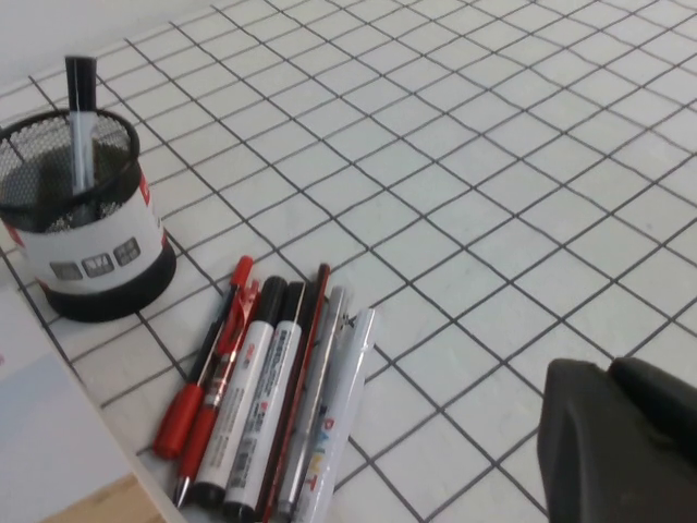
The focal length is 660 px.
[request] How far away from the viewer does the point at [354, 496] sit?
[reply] The point at [354, 496] has a depth from the camera of 32.5 centimetres.
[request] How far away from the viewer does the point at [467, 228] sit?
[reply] The point at [467, 228] has a depth from the camera of 44.6 centimetres.
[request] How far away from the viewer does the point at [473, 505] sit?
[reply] The point at [473, 505] has a depth from the camera of 31.9 centimetres.
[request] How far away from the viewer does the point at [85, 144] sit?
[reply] The point at [85, 144] has a depth from the camera of 37.5 centimetres.
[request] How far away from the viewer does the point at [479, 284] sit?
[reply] The point at [479, 284] has a depth from the camera of 41.1 centimetres.
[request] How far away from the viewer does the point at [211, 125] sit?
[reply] The point at [211, 125] has a depth from the camera of 54.5 centimetres.
